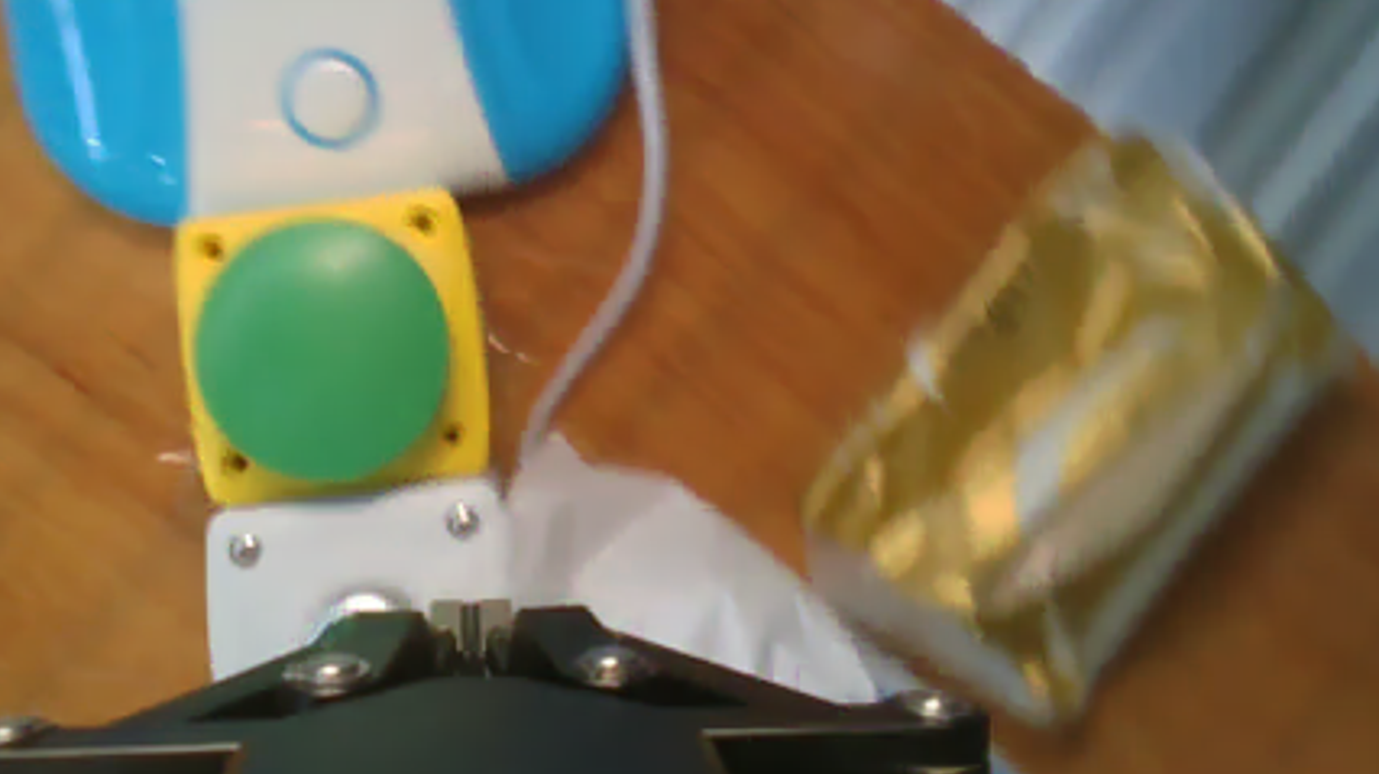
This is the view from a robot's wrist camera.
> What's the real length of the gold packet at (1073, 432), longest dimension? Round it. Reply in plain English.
Based on the photo, the length of the gold packet at (1073, 432) is estimated at 6 in.
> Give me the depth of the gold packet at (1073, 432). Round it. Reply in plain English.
The z-distance from the camera to the gold packet at (1073, 432) is 15 in.
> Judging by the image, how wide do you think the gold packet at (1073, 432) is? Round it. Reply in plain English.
Measured across, the gold packet at (1073, 432) comes to 4 in.
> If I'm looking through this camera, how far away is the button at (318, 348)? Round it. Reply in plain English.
From the lens, the button at (318, 348) is about 13 in away.
